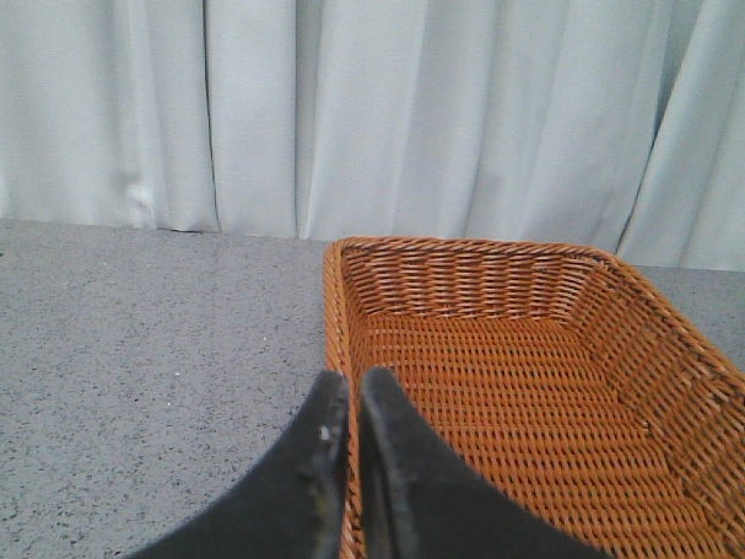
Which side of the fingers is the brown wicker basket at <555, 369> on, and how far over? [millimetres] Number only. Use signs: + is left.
-151
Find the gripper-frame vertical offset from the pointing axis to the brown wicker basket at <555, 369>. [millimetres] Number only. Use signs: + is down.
150
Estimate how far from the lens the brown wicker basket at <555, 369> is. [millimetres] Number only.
440
